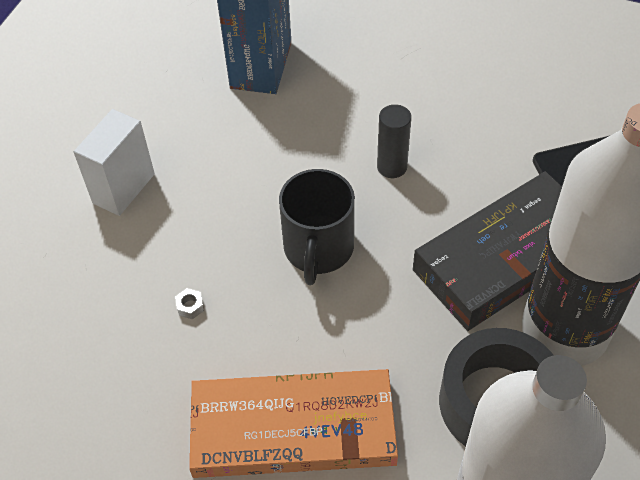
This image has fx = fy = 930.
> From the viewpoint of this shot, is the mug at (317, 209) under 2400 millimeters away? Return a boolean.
true
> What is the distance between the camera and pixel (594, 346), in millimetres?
883 millimeters
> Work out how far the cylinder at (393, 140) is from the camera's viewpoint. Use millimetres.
997 millimeters
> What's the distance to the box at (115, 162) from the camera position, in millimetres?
977 millimeters
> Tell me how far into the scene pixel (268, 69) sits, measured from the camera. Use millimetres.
1095 millimeters
